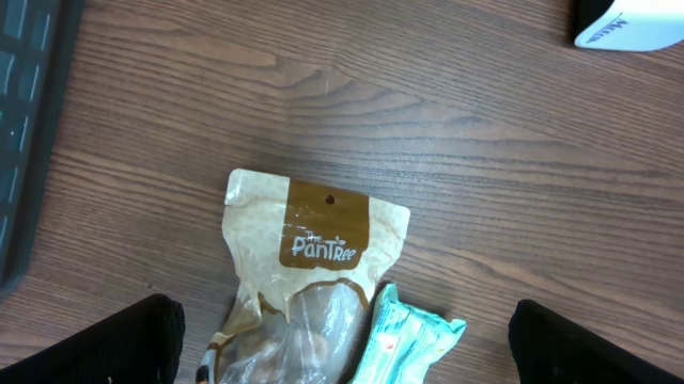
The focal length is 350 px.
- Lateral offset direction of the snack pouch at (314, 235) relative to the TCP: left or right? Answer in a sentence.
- For the snack pouch at (314, 235), it's left.
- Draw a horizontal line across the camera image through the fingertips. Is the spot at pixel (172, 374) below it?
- Yes.
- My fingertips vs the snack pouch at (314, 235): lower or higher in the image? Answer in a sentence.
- In the image, the fingertips appear lower than the snack pouch at (314, 235).
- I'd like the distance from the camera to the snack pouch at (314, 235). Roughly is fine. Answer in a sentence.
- It's roughly 10 in from the lens.
